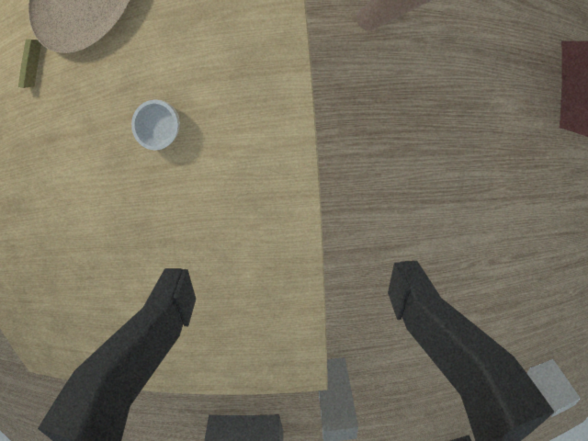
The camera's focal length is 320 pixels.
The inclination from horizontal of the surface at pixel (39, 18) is 37°.
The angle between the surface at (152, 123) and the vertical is 90°.
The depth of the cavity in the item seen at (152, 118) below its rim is 21 millimeters.
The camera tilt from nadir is 25°.
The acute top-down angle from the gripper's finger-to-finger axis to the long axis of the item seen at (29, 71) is 70°.
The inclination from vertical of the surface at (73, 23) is 90°.
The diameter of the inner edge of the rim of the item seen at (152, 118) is 53 millimeters.
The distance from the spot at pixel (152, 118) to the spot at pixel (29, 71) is 218 millimeters.
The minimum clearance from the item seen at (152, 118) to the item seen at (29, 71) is 196 millimeters.
